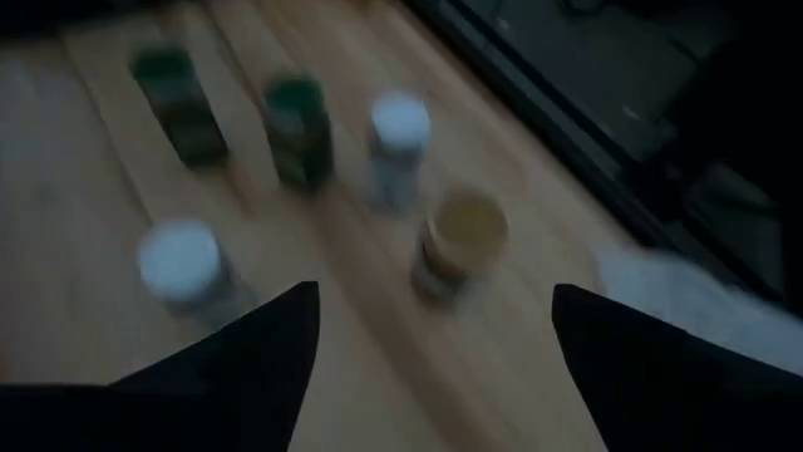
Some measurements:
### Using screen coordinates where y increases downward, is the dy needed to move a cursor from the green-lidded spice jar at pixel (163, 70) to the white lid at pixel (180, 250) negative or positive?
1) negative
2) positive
2

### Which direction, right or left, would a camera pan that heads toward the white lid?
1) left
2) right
1

